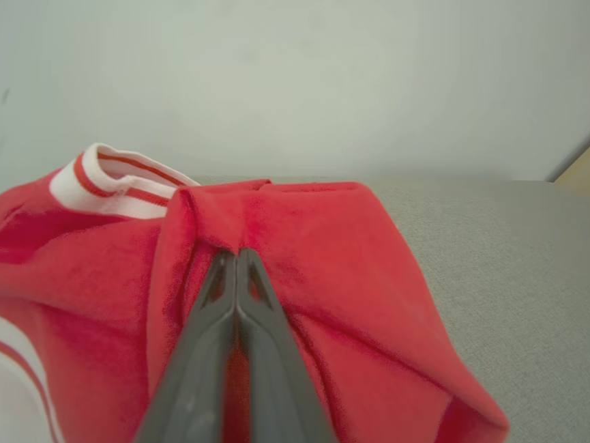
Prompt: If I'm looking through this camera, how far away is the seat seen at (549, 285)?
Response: ~35 cm

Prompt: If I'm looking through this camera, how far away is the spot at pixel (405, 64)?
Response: ~47 cm

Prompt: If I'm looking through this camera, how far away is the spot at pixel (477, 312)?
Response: ~28 cm

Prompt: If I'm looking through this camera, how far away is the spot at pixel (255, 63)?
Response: ~40 cm

